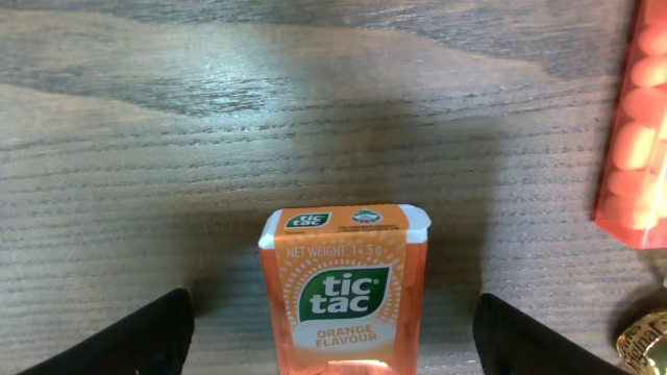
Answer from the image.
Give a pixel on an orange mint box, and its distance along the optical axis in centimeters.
(x=345, y=286), 8.0 cm

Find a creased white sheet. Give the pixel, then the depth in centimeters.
There isn't a creased white sheet in this view.

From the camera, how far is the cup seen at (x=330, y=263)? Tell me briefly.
I can't see the cup here.

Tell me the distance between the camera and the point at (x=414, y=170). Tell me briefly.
The point at (x=414, y=170) sits 8.6 cm from the camera.

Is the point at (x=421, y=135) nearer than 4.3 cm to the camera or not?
no

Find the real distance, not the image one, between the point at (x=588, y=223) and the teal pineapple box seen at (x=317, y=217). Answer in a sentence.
I can't tell, because I don't see any teal pineapple box.

